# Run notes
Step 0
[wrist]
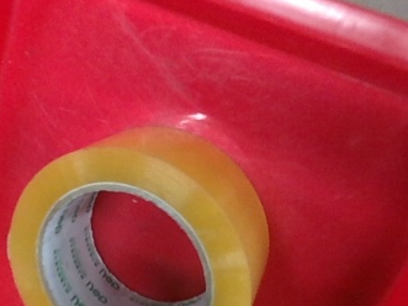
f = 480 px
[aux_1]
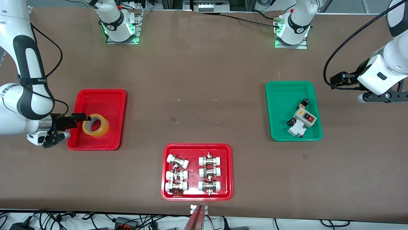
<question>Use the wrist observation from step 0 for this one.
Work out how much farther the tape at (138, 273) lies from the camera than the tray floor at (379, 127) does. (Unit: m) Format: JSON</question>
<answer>{"estimate_m": 0.047}</answer>
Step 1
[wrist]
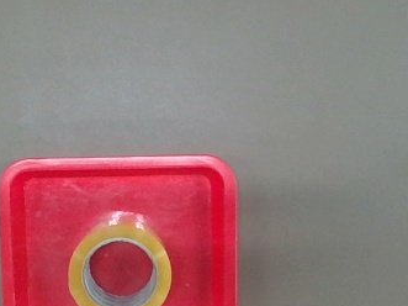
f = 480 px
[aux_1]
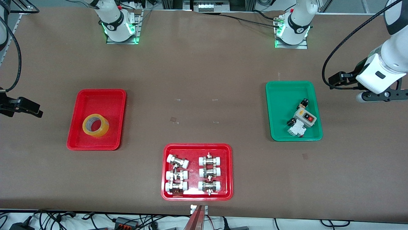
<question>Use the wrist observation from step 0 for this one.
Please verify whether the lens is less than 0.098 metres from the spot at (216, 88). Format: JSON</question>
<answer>{"estimate": false}</answer>
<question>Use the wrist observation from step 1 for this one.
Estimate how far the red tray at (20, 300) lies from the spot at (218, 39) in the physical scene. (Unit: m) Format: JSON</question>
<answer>{"estimate_m": 0.376}</answer>
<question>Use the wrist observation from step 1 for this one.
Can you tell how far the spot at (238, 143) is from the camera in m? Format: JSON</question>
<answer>{"estimate_m": 0.567}</answer>
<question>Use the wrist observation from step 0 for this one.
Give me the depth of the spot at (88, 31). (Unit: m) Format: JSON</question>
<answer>{"estimate_m": 0.229}</answer>
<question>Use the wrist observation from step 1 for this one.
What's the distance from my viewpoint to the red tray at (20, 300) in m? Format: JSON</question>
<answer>{"estimate_m": 0.516}</answer>
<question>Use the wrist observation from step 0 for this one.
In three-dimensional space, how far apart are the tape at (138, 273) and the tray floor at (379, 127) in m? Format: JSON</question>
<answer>{"estimate_m": 0.138}</answer>
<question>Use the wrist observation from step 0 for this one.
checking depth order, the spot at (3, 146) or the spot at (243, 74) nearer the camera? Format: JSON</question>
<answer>{"estimate": "spot at (243, 74)"}</answer>
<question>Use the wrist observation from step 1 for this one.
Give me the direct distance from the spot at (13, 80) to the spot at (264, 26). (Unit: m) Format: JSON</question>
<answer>{"estimate_m": 0.295}</answer>
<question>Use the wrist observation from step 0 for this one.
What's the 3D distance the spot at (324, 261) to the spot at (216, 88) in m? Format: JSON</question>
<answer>{"estimate_m": 0.094}</answer>
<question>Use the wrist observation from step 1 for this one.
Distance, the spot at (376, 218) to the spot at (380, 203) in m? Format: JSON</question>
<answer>{"estimate_m": 0.019}</answer>
